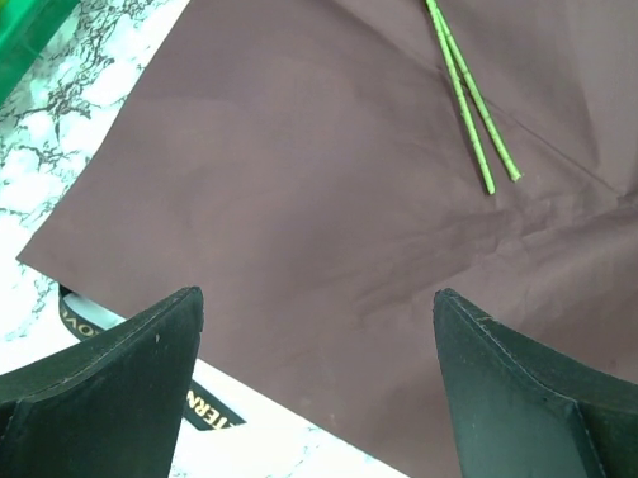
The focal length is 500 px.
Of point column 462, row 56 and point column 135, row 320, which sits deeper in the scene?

Point column 462, row 56

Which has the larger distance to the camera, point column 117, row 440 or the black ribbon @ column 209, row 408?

The black ribbon @ column 209, row 408

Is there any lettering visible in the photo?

Yes, there is pale lettering on a black strip.

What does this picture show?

Two dark gripper fingers reach over a brown sheet on a white marbled surface, with two thin green sticks on the sheet, a black strip with pale lettering partly under it and something bright green in the corner.

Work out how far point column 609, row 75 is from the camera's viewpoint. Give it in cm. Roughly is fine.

38cm

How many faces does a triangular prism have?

Five faces

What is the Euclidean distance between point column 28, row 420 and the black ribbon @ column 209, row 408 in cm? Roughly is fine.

31cm

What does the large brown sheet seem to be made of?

It seems to be made of paper or thin fabric.

